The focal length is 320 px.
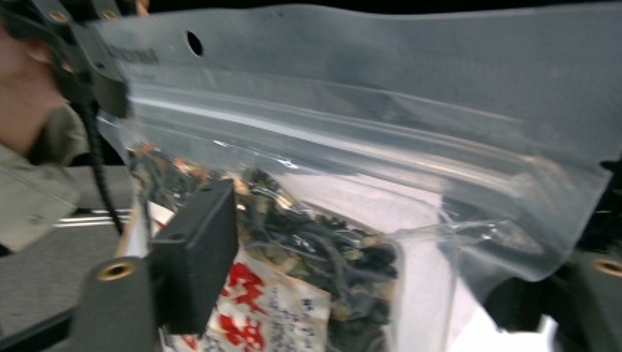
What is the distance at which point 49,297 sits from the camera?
3.436 ft

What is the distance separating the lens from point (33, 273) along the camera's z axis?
110.6 cm

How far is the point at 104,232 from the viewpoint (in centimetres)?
127.9

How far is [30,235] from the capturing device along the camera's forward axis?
28.0cm

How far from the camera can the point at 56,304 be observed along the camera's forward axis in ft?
3.389

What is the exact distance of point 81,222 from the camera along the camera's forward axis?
1303 millimetres

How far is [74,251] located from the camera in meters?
1.190

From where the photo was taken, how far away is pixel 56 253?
117.7cm
